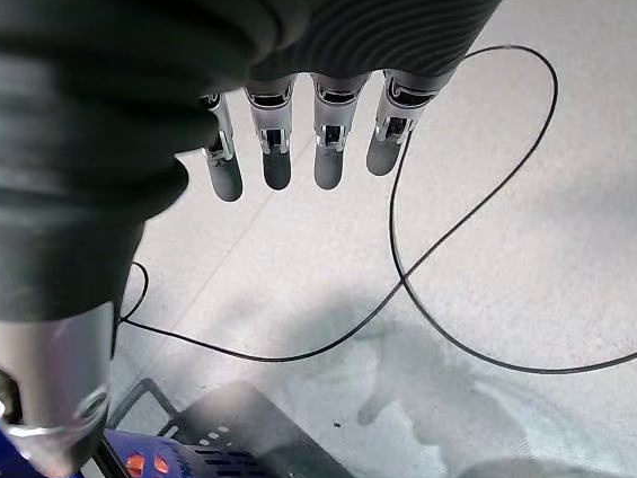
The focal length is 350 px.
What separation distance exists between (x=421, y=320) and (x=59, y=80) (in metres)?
0.474

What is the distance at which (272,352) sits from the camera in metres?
0.517

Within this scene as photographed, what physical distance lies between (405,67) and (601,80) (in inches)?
23.31

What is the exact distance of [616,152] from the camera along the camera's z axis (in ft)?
1.562

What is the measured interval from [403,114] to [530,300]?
0.386m

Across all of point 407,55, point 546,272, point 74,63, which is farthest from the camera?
point 546,272

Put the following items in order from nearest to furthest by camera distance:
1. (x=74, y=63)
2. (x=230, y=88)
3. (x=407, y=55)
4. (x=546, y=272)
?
1. (x=74, y=63)
2. (x=230, y=88)
3. (x=407, y=55)
4. (x=546, y=272)

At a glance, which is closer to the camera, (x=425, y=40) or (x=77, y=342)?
(x=77, y=342)

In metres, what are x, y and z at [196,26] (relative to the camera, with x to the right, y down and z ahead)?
(-0.016, -0.028, 0.047)

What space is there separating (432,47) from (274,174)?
115 millimetres

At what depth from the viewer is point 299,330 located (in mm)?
519

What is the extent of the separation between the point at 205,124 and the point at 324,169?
5.25 inches

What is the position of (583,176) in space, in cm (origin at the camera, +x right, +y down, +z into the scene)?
(33.4, -7.8, 47.6)

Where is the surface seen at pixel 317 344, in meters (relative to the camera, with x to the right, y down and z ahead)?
(-0.002, 0.152, 0.501)

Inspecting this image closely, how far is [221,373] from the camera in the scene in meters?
0.529

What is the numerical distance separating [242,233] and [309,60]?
57.1cm

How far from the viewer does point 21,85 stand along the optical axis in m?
0.035

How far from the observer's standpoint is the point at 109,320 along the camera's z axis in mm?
62

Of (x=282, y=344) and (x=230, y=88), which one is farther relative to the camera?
(x=282, y=344)

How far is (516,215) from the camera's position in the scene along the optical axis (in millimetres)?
483

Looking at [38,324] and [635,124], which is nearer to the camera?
[38,324]

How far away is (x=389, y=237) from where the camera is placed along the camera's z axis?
1.751ft

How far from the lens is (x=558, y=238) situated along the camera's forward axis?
0.454 metres
